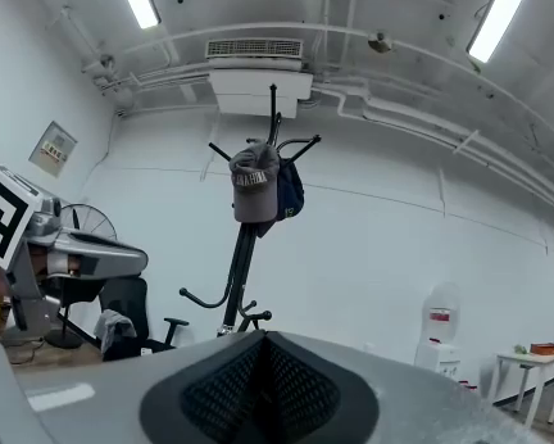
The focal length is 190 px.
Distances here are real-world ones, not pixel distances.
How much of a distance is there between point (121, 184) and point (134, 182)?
0.686ft

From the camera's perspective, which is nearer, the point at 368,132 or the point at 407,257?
the point at 407,257

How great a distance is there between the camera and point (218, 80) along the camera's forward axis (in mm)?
1561

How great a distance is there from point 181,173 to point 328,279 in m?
1.779

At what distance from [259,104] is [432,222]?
6.769 ft

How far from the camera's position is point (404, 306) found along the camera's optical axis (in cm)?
139.8

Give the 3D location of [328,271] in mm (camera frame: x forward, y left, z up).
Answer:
(1529, -428, -400)

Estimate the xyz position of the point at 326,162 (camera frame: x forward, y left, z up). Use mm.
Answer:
(1879, -492, 596)

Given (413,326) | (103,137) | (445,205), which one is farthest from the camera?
(103,137)

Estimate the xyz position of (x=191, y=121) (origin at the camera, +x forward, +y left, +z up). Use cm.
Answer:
(214.1, 103.5, 126.1)

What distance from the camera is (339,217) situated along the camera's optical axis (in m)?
1.685

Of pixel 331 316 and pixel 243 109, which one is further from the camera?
pixel 243 109

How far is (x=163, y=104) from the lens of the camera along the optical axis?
87.40 inches

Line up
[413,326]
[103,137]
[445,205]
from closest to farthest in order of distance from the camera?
[413,326], [445,205], [103,137]

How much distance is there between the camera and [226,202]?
69.58 inches

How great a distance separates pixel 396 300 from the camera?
1418mm

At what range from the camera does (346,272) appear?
1.519 metres

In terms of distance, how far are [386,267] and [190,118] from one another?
2.696 m

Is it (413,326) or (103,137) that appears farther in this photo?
(103,137)

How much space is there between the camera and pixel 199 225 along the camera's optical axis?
5.562 feet

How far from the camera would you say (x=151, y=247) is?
1.628 m

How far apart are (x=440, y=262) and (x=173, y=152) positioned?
3.000m

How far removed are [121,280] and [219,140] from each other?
170.6cm
